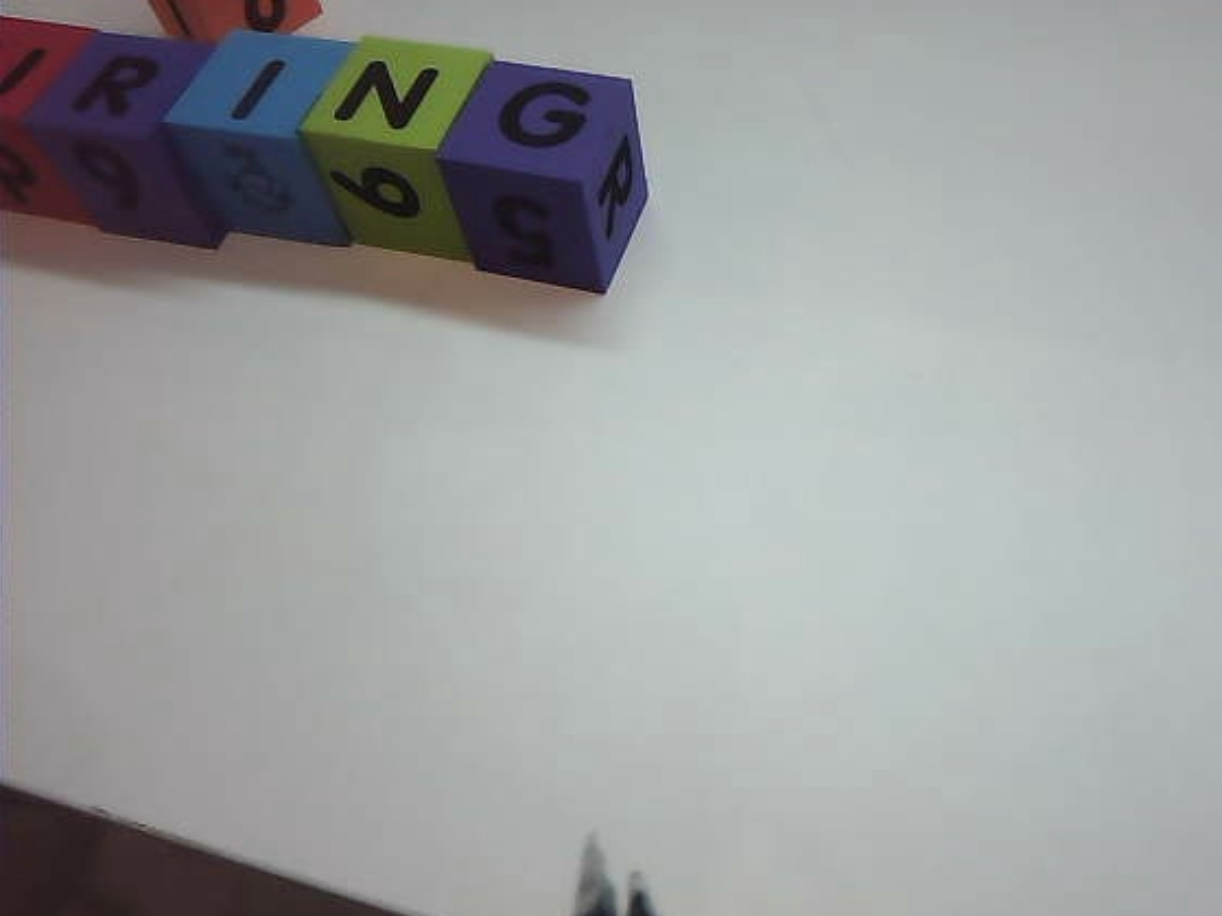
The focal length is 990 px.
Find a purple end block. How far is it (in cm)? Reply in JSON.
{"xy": [538, 154], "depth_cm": 31.6}
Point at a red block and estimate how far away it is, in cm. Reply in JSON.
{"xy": [33, 49], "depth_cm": 35.7}
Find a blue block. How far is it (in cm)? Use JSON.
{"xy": [232, 121], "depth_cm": 33.2}
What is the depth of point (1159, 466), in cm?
30.5
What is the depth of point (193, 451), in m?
0.327
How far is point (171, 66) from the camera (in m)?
0.347
